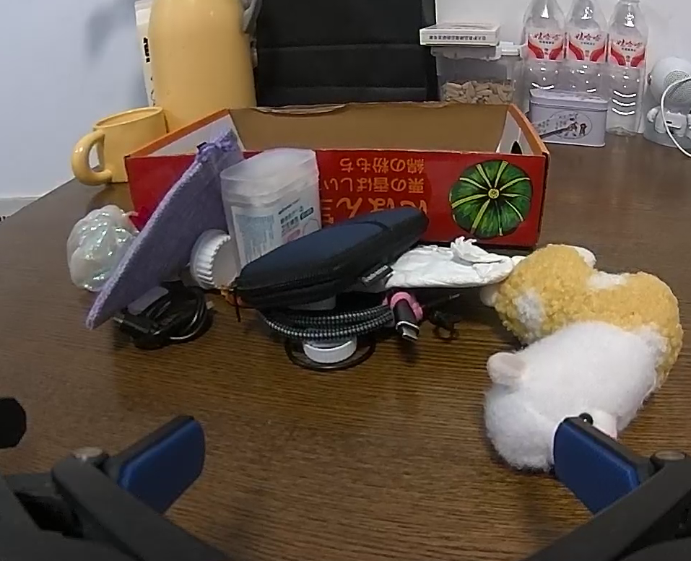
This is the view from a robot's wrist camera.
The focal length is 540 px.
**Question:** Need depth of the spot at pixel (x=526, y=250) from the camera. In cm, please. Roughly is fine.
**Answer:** The spot at pixel (x=526, y=250) sits about 39 centimeters away.

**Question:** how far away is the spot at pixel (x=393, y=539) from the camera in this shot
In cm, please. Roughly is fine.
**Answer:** Depth: 19 centimeters.

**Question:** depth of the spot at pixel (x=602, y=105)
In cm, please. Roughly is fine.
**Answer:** Close to 63 centimeters.

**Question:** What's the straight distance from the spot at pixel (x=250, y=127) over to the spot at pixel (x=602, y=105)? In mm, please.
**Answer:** I'd say 454 millimeters.

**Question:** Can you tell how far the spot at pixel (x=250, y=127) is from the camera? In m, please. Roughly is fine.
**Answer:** It's about 0.61 meters away.

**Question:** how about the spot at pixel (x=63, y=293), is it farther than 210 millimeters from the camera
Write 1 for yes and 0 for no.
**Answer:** 1

